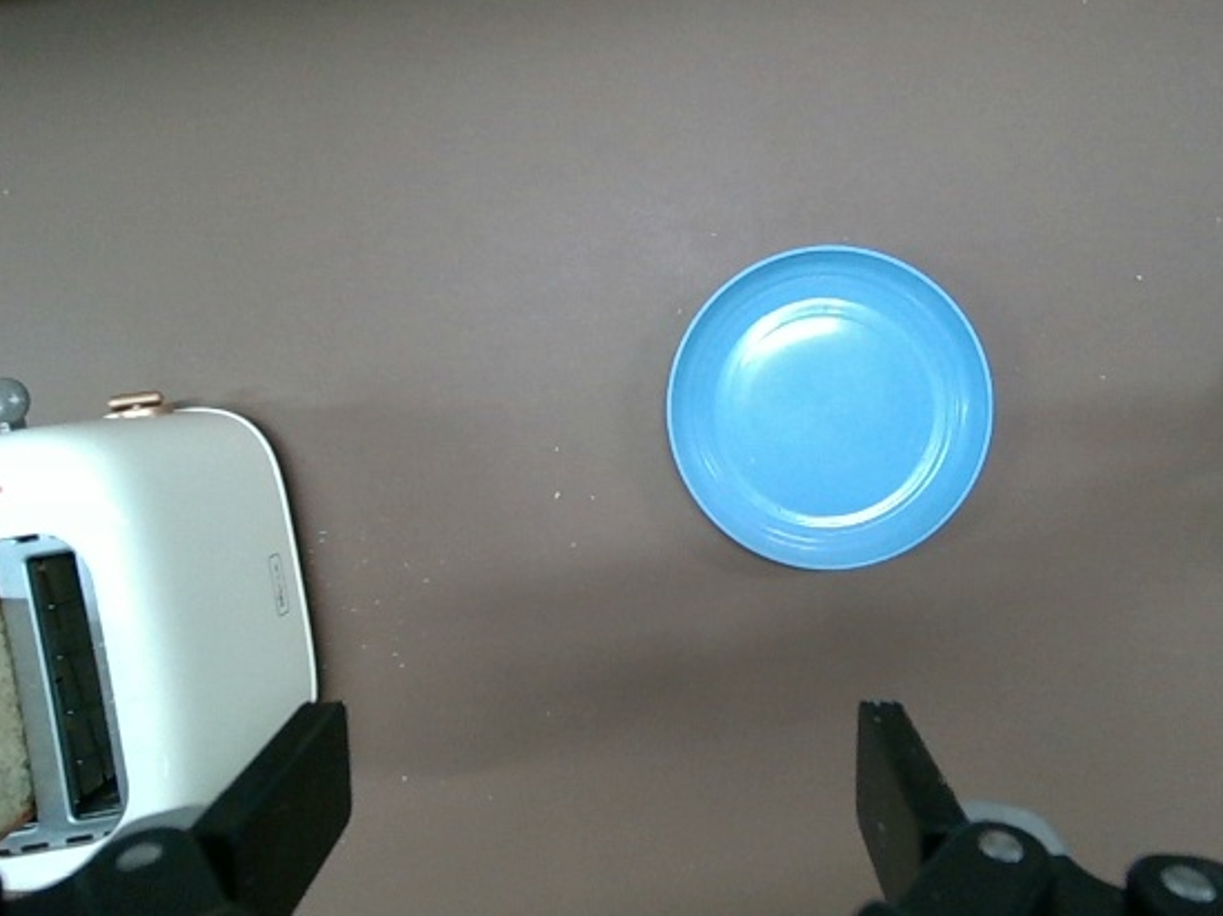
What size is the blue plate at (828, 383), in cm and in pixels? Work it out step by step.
True span ≈ 19.7 cm
Edges: (668, 407), (990, 407)
Span in pixels = 990 - 668 = 322 px
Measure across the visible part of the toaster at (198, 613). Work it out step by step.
True span ≈ 15.5 cm
Edges: (9, 639), (302, 600)
Span in pixels = √((302 - 9)² + (639 - 600)²) = 296 px
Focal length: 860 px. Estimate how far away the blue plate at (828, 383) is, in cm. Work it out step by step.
Distance = focal length · true span / span in pixels = 860 · 19.7 / 322 = 52.6 cm
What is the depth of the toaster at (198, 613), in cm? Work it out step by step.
Distance = focal length · true span / span in pixels = 860 · 15.5 / 296 = 45.0 cm
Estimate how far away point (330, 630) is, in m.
0.57
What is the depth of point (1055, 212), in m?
0.54
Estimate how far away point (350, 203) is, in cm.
56.2
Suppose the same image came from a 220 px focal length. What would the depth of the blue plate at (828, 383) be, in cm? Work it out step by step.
Distance = focal length · true span / span in pixels = 220 · 19.7 / 322 = 13.5 cm
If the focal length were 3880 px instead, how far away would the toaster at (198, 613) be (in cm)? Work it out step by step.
Distance = focal length · true span / span in pixels = 3880 · 15.5 / 296 = 203.2 cm
